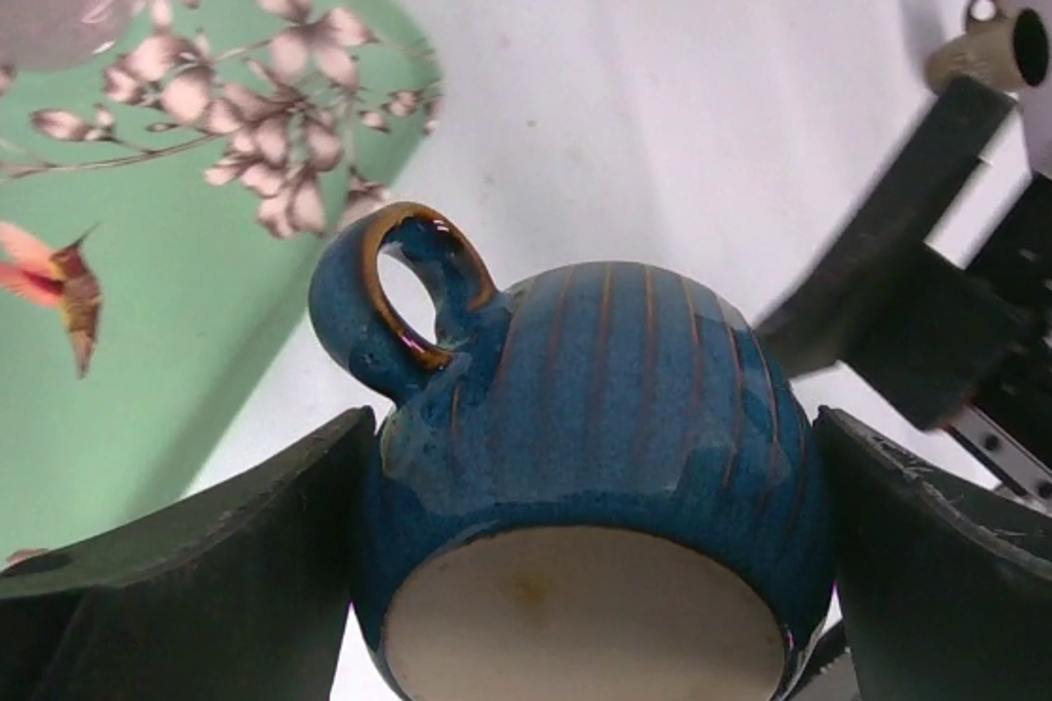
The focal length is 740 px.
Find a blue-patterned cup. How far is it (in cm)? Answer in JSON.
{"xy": [594, 537], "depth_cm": 9.7}
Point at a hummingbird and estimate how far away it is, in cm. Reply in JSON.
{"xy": [55, 277], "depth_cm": 32.1}
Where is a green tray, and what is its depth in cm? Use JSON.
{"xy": [251, 117], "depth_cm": 36.3}
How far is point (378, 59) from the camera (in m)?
0.396
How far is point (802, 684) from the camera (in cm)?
59.4
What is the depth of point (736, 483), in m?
0.104
